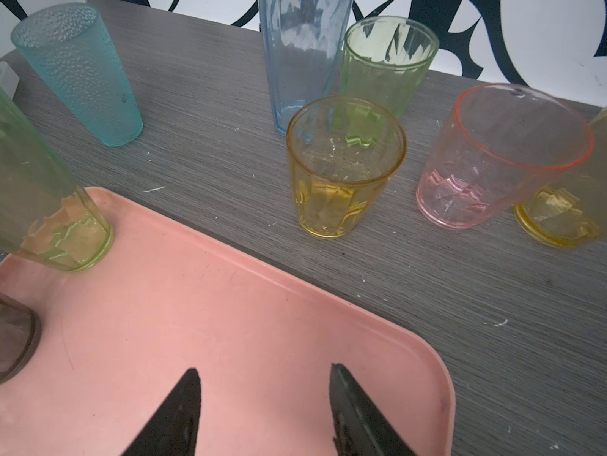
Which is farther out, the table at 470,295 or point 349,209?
the table at 470,295
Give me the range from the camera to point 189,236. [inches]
9.2in
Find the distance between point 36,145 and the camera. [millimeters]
143mm
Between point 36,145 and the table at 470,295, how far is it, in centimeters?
34.2cm
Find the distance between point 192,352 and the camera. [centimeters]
19.1cm
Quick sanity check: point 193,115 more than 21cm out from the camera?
yes
